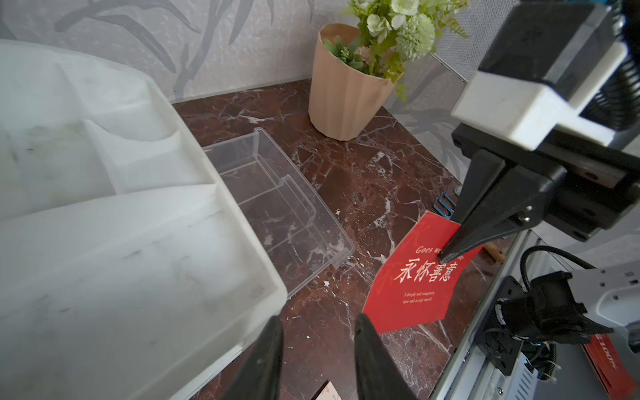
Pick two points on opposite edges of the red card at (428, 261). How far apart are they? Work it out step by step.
Real size ≈ 9.4 cm
Edge pixels: (392, 330), (450, 221)
Size in pixels = √((450 - 392)² + (330 - 221)²) = 123 px
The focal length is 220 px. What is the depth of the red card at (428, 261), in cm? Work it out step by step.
Distance = focal length · real size / size in pixels = 220 · 9.4 / 123 = 16.8 cm
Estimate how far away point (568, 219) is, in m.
0.155
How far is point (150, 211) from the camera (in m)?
0.150
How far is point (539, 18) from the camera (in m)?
0.085
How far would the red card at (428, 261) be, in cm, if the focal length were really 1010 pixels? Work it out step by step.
Distance = focal length · real size / size in pixels = 1010 · 9.4 / 123 = 77.2 cm
